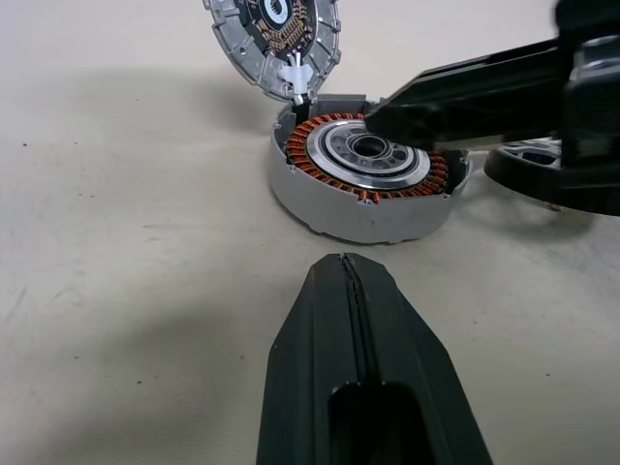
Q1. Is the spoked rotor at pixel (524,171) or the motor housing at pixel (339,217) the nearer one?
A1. The motor housing is closer.

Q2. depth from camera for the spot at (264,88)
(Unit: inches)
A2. It's about 7 in away.

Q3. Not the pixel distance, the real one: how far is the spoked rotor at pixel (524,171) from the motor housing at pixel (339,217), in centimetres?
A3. Estimated: 9 cm.

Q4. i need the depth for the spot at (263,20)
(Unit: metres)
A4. 0.18 m or so.

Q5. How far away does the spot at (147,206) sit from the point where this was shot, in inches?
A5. Around 6 in.

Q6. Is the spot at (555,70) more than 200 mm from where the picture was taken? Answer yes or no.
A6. no

